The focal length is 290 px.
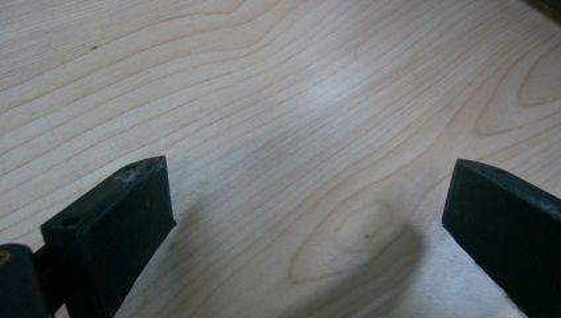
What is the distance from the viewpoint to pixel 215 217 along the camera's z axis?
0.340 feet

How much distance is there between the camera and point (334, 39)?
0.459 ft

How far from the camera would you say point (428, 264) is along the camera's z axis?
0.325ft

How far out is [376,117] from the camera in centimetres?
12.3

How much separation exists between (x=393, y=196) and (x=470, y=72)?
0.252ft

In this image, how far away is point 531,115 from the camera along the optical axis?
125 millimetres

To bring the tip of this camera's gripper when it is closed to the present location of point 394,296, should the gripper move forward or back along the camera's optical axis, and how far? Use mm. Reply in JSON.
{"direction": "back", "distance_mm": 19}

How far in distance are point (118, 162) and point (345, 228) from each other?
0.296ft

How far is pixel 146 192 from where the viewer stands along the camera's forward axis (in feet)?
0.24

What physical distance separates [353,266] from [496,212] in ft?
0.15

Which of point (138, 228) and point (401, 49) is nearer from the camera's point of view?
point (138, 228)

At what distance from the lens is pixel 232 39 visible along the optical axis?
13.8cm

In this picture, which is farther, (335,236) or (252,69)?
(252,69)

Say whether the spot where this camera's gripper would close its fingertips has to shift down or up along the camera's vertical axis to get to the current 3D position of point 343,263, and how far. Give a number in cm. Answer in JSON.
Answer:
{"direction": "down", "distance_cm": 2.8}

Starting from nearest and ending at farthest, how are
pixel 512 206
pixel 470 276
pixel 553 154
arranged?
pixel 512 206, pixel 470 276, pixel 553 154

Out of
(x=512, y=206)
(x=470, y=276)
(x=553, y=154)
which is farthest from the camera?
(x=553, y=154)

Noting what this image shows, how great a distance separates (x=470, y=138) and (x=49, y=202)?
0.548ft

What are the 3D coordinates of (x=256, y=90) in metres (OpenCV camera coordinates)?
(-0.011, -0.030, 0.126)

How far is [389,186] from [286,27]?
91 mm

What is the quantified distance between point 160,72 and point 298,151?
0.07 meters

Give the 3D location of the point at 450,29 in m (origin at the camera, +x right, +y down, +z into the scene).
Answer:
(0.087, -0.066, 0.145)

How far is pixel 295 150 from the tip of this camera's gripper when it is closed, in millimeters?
12

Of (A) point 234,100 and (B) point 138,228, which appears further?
(A) point 234,100

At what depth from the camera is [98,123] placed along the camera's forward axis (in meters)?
0.12

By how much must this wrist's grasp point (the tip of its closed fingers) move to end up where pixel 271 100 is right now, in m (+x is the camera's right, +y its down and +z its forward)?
(-0.013, -0.033, 0.011)

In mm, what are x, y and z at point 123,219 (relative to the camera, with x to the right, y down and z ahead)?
(-36, 14, 66)

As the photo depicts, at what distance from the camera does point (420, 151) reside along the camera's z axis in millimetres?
117
